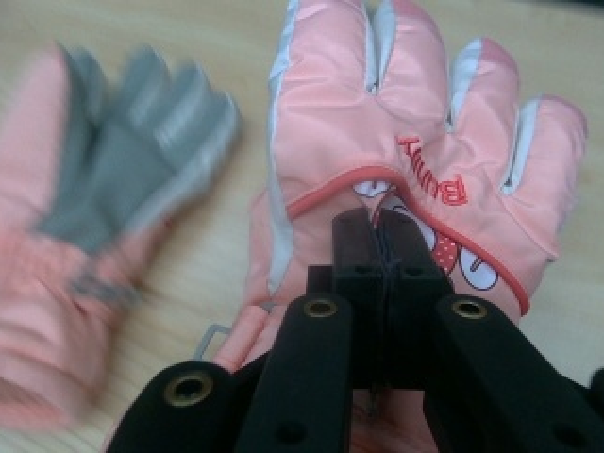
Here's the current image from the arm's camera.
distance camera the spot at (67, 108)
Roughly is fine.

Around 8 in.

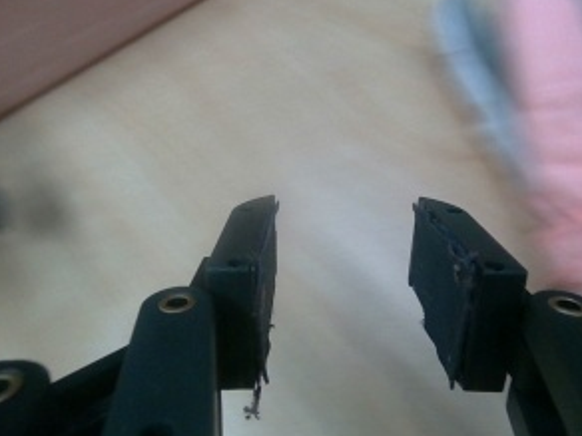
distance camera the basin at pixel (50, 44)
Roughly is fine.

Around 10 in.

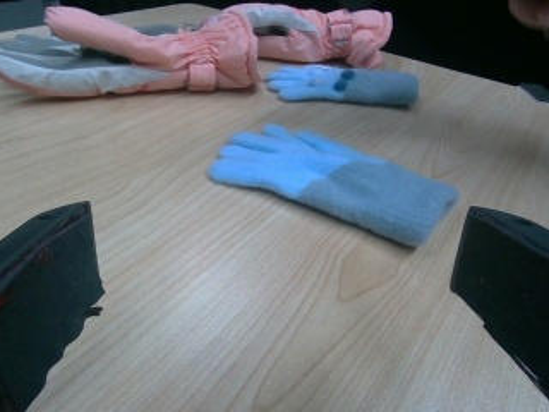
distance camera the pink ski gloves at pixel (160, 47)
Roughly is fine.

Around 11 in.

